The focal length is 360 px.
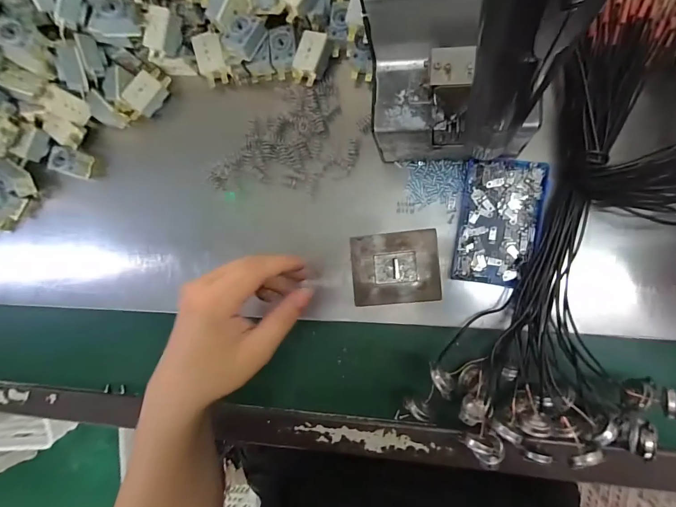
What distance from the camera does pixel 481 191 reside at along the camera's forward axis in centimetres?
32.2

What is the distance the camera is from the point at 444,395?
0.287 meters

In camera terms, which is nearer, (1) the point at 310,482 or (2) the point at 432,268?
(2) the point at 432,268

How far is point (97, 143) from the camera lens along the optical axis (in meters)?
0.453

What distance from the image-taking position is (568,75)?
0.296 metres

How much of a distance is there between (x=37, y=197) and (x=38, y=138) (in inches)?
2.63

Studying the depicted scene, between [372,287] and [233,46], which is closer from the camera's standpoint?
[372,287]

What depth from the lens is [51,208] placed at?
46.2cm

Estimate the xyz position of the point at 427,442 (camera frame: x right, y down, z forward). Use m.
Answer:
(0.093, 0.192, 0.346)

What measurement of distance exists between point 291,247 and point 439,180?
171mm

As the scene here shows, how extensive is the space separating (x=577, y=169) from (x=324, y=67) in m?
0.257

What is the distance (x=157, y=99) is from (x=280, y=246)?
21.1 centimetres

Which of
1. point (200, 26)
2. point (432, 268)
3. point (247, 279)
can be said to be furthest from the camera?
point (200, 26)

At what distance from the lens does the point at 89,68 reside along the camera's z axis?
405 millimetres

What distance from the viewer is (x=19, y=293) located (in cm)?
45.9

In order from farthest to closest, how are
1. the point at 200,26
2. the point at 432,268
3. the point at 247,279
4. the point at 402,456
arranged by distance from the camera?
the point at 200,26, the point at 402,456, the point at 432,268, the point at 247,279

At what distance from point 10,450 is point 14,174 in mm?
1537

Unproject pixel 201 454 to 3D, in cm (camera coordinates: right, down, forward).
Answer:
(-11.9, 18.0, 32.2)

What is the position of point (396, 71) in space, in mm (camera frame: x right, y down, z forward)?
(47, -138, 274)

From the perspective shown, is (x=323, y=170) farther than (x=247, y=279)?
Yes

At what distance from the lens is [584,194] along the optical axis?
280 mm

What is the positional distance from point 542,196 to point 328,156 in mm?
206

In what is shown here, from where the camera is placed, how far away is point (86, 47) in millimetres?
405
